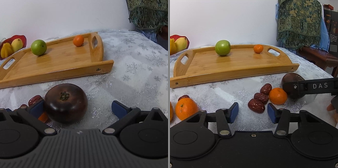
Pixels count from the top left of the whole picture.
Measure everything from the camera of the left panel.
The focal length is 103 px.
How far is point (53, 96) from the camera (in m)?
0.122
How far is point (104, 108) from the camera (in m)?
0.153
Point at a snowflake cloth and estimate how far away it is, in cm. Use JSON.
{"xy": [143, 74], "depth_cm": 18.9}
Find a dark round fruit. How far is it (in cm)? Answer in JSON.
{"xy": [66, 103], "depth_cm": 11.6}
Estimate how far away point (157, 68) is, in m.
0.194
